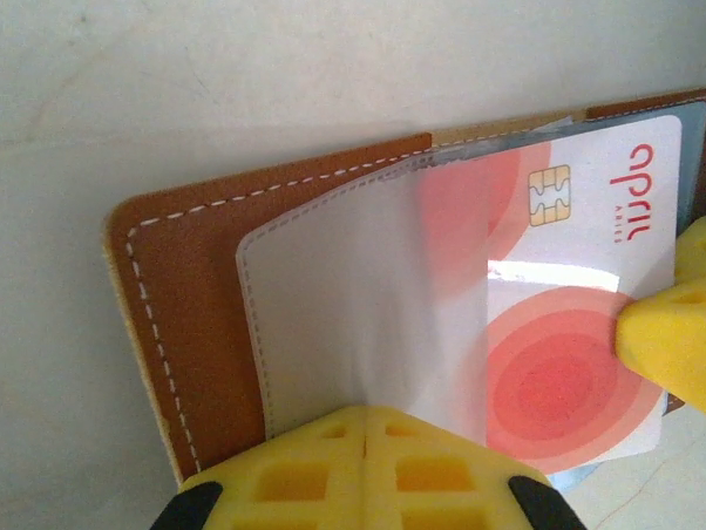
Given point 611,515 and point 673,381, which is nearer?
point 673,381

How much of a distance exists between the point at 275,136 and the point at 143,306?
3.3cm

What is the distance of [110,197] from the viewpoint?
2.56 inches

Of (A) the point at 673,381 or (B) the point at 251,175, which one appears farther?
(A) the point at 673,381

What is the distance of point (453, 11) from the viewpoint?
0.271ft

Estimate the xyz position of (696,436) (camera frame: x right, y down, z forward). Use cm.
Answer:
(13.9, 6.9, 18.4)

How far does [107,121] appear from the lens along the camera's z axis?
6.3 cm

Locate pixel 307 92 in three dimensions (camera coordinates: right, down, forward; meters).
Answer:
(-0.007, -0.028, 0.074)

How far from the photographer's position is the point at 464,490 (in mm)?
67

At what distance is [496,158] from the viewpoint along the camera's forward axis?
8.3cm

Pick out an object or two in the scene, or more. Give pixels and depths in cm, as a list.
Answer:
- brown card holder (187, 294): 7.0 cm

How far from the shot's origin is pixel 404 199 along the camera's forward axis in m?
0.081

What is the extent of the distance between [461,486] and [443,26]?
0.078m

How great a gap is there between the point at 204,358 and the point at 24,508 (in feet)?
0.115

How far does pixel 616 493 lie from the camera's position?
0.538 ft

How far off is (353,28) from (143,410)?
7.1 centimetres

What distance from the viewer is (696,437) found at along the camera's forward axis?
184mm

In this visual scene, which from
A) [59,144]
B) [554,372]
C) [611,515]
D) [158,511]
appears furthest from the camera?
[611,515]
